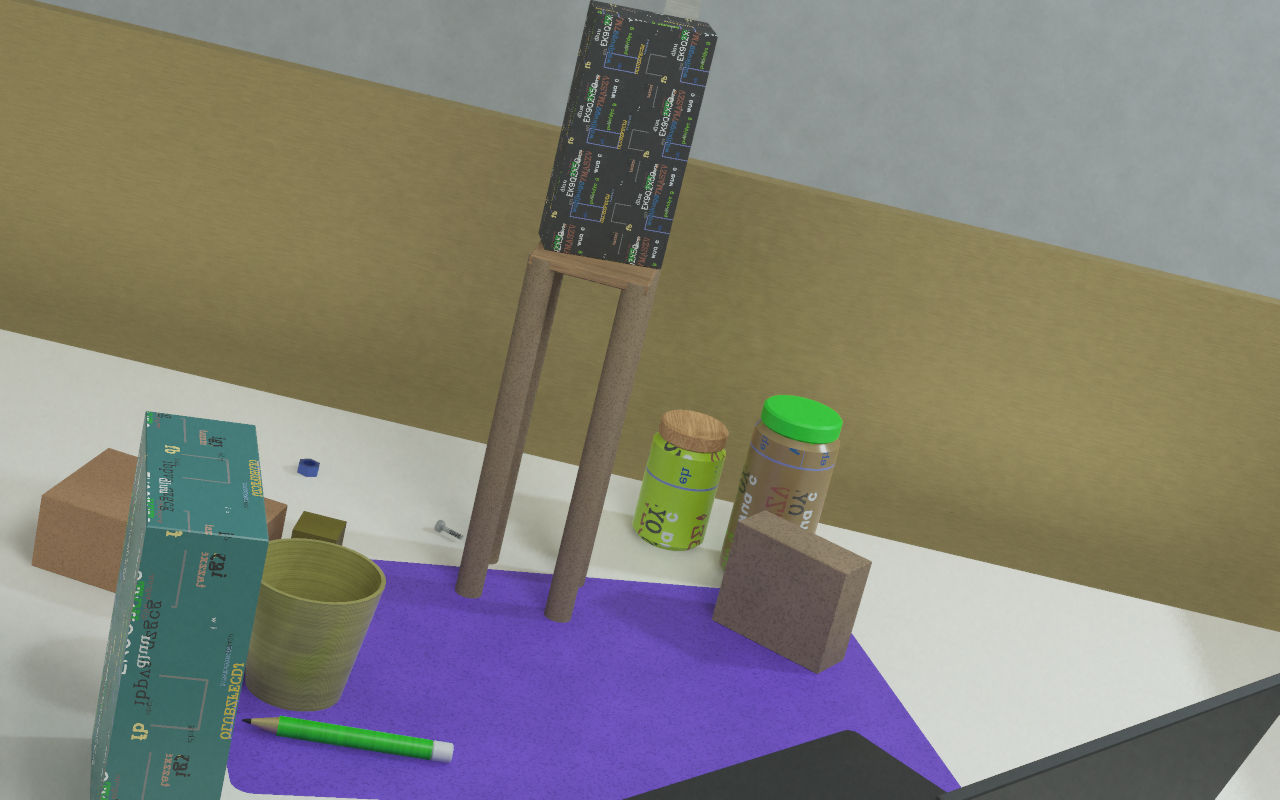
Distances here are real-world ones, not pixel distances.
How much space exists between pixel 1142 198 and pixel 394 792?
293.6cm

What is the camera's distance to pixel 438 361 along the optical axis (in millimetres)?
2036

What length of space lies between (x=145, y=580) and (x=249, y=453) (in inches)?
4.93

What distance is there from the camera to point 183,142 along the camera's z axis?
1.981 meters

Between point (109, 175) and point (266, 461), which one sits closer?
point (266, 461)

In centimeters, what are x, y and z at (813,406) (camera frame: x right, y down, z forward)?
(13.7, 0.5, 180.1)

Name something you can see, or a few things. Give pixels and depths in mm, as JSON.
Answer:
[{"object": "cup", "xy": [307, 632], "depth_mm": 1444}]

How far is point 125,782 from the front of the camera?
123.5cm

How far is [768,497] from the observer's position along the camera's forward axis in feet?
5.835

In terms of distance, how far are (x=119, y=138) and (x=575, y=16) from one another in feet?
8.136

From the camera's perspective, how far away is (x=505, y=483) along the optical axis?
5.432 feet

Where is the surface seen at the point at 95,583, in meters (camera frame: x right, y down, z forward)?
(-0.374, 0.126, 1.567)

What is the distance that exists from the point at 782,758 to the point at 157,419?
497mm

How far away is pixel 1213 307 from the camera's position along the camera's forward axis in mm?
1976

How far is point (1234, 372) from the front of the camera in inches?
78.53

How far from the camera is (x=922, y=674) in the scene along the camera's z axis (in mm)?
1739

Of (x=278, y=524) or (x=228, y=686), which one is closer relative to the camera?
(x=228, y=686)

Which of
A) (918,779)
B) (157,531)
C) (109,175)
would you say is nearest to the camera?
(157,531)
